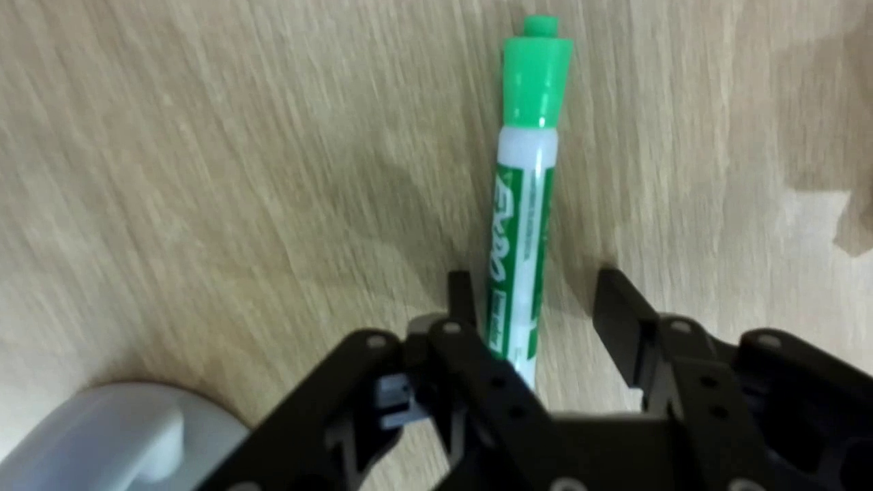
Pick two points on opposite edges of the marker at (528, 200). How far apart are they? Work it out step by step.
Physical size ≈ 1.6 cm
Edges: (494, 197), (549, 203)
Size in pixels = √((549 - 494)² + (203 - 197)²) = 55 px
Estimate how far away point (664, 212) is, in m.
0.16
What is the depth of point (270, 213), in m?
0.16
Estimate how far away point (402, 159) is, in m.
0.15
